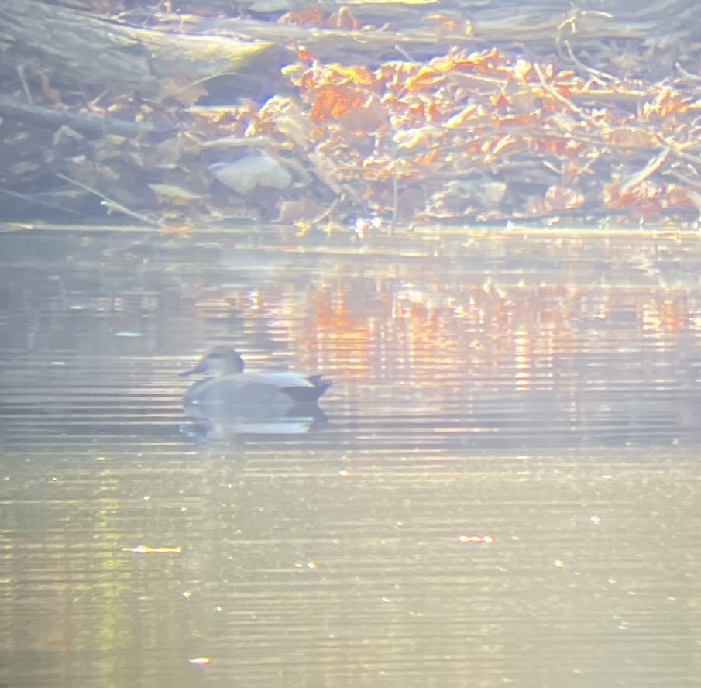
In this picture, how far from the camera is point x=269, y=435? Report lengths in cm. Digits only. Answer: 445.3
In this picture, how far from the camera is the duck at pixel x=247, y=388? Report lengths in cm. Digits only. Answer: 465.0
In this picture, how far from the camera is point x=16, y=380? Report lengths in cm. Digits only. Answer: 478.2
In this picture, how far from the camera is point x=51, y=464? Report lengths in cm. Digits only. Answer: 424.3
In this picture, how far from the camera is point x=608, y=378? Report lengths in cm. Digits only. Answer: 484.6
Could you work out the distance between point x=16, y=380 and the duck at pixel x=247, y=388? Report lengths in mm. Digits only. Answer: 606
